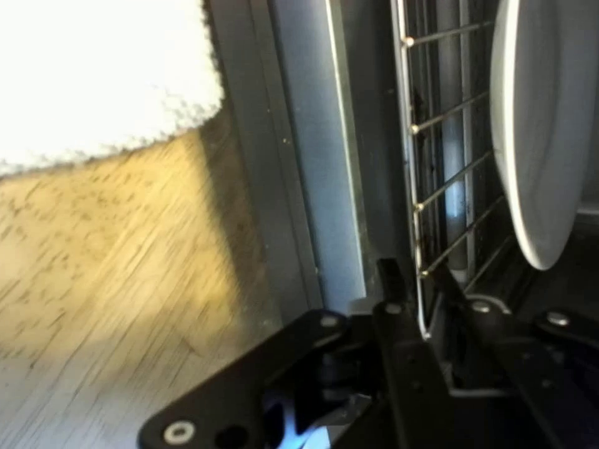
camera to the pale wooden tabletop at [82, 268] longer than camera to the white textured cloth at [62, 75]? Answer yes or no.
yes
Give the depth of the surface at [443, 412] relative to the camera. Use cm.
It's about 7.8 cm away.
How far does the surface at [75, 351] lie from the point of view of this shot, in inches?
Somewhere near 5.8 in.
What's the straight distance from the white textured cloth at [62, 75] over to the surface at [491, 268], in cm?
About 25.3 cm, straight-line.
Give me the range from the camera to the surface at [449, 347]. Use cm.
13.3 cm or so.
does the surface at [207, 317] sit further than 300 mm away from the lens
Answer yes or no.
no
